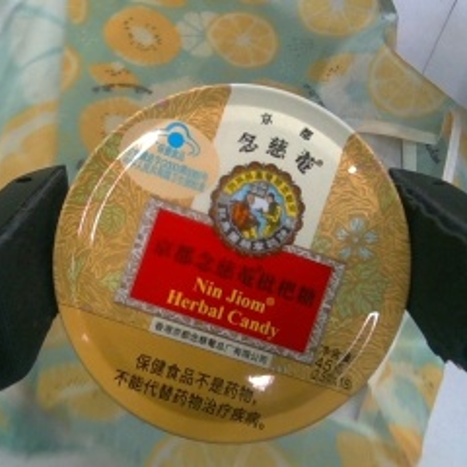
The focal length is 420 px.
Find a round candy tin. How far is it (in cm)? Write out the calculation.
Location: (232, 250)
Opposite edges: (231, 86), (231, 442)
Span in pixels = 442 - 86 = 356 px
Actual span: about 6.5 cm
Distance = focal length * actual span / span in pixels = 420 * 6.5 / 356 = 7.7 cm
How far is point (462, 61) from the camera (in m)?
0.306
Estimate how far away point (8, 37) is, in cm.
24.5
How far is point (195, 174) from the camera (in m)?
0.076
